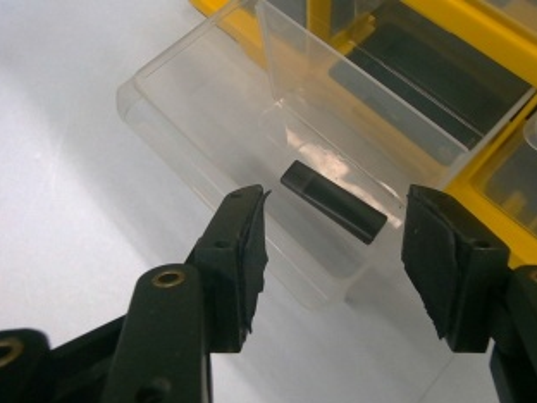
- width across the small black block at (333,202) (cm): 1.7
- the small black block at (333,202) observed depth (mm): 205
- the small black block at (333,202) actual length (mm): 60
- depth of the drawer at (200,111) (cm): 26.1
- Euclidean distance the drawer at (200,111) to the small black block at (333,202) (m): 0.123
